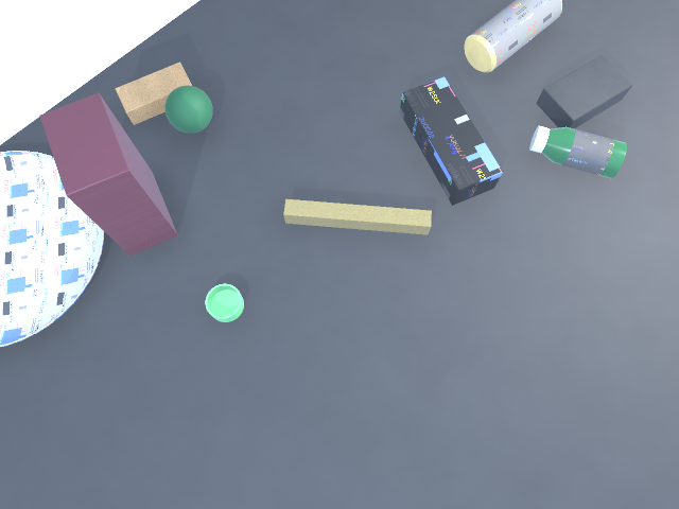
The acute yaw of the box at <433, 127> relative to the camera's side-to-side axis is 66°.
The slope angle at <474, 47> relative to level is 90°.
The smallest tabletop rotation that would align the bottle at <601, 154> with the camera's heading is 70°.
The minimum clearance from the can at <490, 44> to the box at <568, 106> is 6.4 cm.
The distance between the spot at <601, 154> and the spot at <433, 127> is 19.4 cm.
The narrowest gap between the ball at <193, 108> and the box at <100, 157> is 5.6 cm.
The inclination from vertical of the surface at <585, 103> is 90°.
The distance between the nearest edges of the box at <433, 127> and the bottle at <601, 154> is 5.7 cm.
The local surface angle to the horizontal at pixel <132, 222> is 90°.
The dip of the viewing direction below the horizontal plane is 70°.
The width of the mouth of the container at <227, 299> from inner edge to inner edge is 3.6 cm.
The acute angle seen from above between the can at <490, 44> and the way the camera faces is 50°.
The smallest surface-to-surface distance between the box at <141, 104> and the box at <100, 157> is 7.4 cm.
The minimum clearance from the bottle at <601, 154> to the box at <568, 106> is 1.0 cm.
